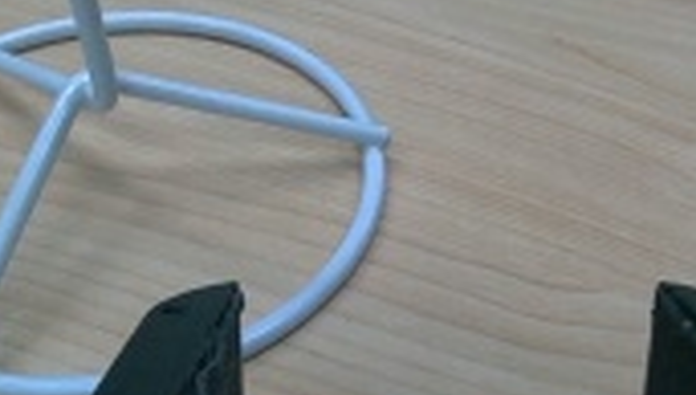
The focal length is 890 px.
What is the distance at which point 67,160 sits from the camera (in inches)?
8.85

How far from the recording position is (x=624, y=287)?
0.195 m

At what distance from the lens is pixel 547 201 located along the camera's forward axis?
216 mm

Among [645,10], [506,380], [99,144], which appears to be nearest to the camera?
[506,380]

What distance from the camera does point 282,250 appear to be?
20.3 centimetres

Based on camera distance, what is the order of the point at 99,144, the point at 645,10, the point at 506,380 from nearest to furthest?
1. the point at 506,380
2. the point at 99,144
3. the point at 645,10

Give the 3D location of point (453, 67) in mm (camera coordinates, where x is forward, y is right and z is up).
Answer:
(257, 30, 36)

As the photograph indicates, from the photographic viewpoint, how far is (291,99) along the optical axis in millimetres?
245

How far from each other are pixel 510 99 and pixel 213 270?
99 mm

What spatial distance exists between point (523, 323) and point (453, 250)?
2.6cm

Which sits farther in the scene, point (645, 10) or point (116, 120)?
point (645, 10)

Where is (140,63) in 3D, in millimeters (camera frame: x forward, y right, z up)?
(257, -58, 37)

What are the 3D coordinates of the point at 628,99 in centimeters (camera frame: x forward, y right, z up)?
(24.7, 7.8, 2.7)

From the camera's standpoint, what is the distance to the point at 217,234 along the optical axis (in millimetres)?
206

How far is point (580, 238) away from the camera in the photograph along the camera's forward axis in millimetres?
207

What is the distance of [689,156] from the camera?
0.750 ft

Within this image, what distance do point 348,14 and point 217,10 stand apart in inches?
1.57

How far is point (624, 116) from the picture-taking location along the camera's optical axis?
24.1 cm

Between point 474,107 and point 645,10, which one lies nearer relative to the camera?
point 474,107

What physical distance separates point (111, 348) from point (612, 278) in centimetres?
11.0

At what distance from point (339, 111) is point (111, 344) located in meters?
0.092

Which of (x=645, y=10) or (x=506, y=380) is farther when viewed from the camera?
(x=645, y=10)

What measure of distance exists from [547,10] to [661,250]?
10.4 centimetres
